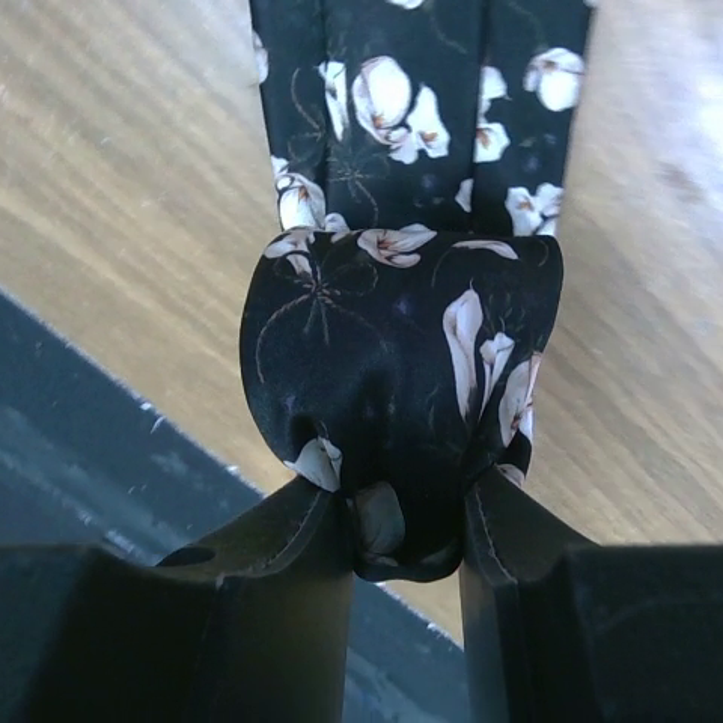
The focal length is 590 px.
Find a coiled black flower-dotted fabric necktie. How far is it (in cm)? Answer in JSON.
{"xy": [399, 312], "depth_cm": 9.2}
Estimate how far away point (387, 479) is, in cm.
9.7
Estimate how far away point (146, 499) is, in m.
0.212
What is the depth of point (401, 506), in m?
0.098
